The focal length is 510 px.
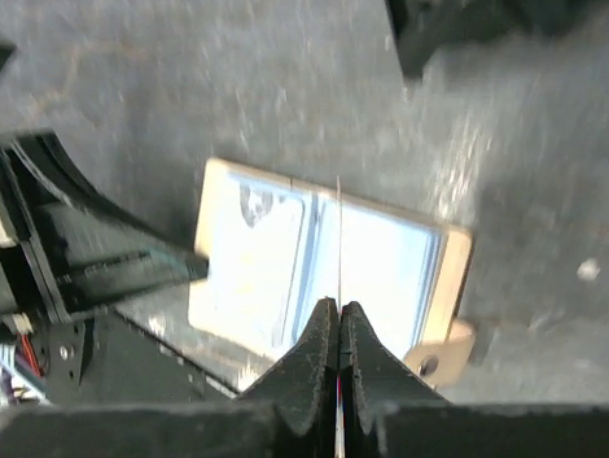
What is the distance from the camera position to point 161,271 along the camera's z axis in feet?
0.99

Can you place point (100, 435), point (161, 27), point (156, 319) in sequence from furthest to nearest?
1. point (156, 319)
2. point (161, 27)
3. point (100, 435)

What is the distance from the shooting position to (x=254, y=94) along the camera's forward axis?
0.29 meters

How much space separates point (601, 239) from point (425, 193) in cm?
7.8

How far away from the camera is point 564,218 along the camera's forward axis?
0.661ft

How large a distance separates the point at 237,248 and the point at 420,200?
11.1cm

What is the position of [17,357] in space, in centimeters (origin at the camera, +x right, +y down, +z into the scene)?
(-26.2, 11.8, 48.0)

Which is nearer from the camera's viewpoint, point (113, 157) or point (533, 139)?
point (533, 139)

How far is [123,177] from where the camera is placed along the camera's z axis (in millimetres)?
363

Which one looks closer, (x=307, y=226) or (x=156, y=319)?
(x=307, y=226)

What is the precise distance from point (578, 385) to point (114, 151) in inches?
12.61

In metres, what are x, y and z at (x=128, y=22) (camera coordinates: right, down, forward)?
(-0.113, -0.133, 0.345)

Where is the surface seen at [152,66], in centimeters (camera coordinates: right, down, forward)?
(-9.6, -10.3, 33.6)

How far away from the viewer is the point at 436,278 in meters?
0.23

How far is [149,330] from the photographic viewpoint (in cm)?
36.6

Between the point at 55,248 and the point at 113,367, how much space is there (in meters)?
0.14

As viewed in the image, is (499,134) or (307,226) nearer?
(499,134)

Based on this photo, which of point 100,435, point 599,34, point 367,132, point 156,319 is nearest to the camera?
point 100,435

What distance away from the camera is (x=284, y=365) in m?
0.10

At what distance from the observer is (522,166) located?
21.0 centimetres

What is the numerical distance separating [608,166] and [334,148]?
0.13m

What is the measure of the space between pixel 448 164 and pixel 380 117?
0.04m

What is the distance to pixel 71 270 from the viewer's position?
29.1 centimetres
